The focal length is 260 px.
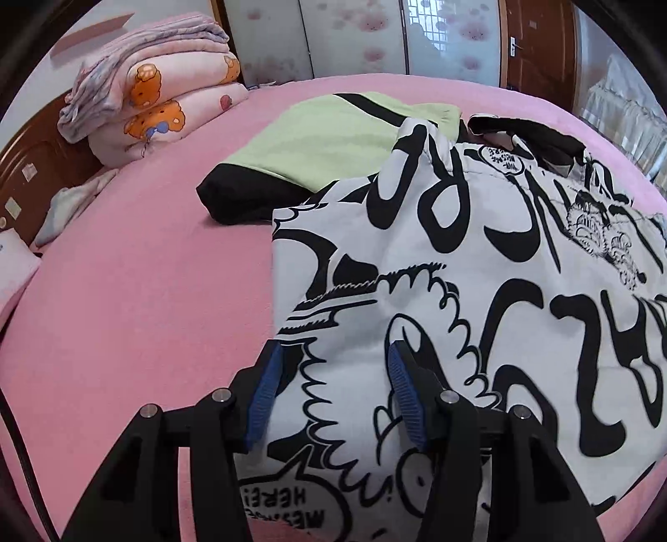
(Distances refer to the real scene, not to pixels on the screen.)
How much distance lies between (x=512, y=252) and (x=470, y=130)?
0.265m

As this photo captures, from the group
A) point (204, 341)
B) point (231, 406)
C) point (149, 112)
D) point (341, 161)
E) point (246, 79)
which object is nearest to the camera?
point (231, 406)

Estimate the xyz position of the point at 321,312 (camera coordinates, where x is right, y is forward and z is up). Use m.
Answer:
(-0.005, 0.122, -0.014)

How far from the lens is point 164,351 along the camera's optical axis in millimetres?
158

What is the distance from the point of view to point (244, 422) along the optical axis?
0.068m

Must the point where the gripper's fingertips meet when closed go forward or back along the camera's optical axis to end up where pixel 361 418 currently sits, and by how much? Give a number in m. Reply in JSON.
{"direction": "back", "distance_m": 0.034}

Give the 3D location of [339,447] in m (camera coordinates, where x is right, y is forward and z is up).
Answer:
(0.003, 0.088, -0.066)

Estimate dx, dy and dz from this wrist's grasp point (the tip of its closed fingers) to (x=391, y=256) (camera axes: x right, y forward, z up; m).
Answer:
(0.033, 0.008, 0.049)

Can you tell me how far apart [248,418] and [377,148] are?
253 millimetres

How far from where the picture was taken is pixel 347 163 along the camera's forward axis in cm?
22.5

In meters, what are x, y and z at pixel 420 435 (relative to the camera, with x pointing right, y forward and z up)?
(0.028, 0.067, -0.048)

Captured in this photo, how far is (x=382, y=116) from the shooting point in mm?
308

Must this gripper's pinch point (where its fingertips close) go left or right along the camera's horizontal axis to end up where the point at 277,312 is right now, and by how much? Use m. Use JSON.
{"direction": "left", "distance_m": 0.032}

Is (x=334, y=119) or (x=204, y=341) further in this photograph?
(x=334, y=119)

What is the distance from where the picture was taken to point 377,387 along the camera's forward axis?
0.105 metres

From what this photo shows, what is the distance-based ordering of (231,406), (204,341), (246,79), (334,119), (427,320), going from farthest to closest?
(246,79) → (334,119) → (204,341) → (427,320) → (231,406)

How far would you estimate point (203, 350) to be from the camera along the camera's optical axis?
0.155 metres

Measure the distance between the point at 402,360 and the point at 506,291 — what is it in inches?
3.27

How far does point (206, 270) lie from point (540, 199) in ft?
0.948

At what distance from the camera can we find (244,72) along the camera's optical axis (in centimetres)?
153.7

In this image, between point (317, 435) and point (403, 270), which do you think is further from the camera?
point (403, 270)

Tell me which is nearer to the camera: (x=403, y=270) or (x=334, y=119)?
(x=403, y=270)

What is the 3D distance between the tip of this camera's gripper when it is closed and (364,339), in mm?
21

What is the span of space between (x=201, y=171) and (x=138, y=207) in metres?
0.135

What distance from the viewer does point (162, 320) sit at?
0.583 feet

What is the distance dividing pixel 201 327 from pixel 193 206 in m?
0.200

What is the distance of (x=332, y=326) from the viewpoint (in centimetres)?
11.8
